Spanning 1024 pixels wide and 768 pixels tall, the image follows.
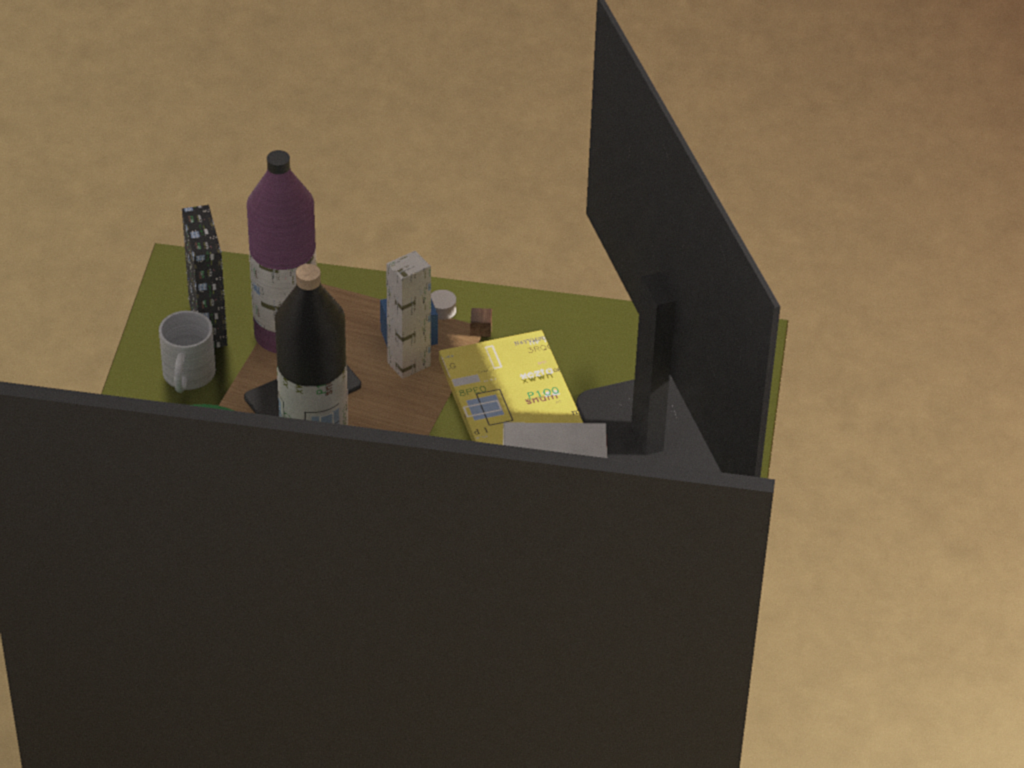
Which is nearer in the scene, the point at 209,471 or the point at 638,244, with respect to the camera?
the point at 209,471

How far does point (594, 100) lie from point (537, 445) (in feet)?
1.495

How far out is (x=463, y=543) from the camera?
3.336 metres

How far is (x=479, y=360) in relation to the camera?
3.937 meters

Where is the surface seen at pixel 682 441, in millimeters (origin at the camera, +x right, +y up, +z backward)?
(223, -75, -3852)

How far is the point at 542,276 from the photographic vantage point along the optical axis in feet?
17.103

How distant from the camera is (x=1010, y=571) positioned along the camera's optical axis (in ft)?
15.568

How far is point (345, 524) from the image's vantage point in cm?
334.4

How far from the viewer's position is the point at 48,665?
142.27 inches

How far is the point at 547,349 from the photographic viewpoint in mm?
3955

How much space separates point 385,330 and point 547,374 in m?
0.229

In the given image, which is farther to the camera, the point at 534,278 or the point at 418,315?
the point at 534,278

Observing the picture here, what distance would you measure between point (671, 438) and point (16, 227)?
1.829m

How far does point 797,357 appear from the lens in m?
5.082

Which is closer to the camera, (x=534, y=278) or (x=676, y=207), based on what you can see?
(x=676, y=207)

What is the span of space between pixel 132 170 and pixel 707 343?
207.7cm

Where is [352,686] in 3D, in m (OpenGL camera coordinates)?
(-0.192, -0.365, -3.550)
